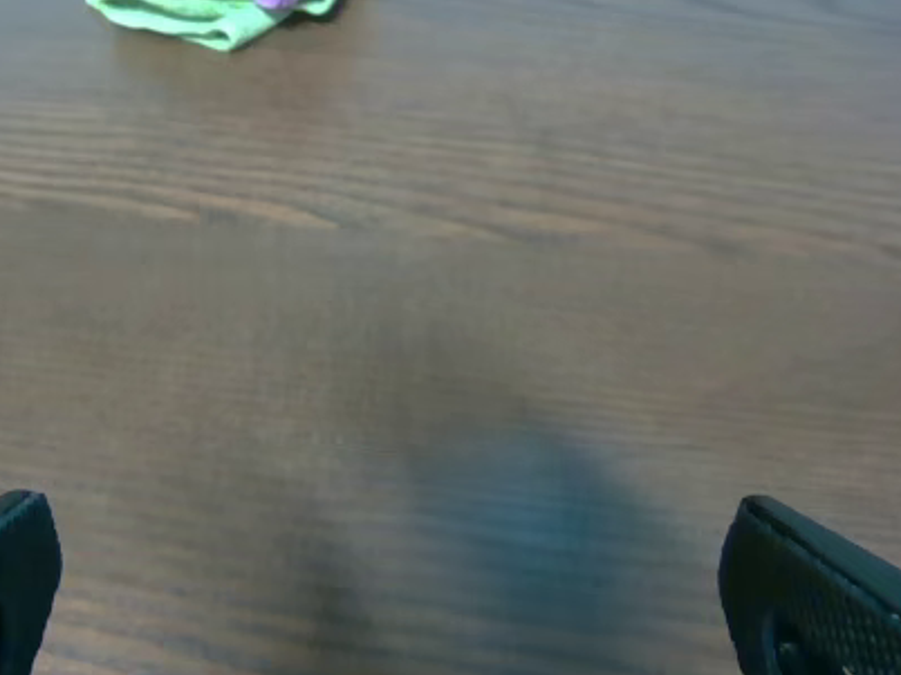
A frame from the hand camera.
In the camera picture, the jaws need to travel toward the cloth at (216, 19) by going up.
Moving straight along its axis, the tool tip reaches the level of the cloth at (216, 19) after 372 mm.
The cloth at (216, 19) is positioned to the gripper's left.
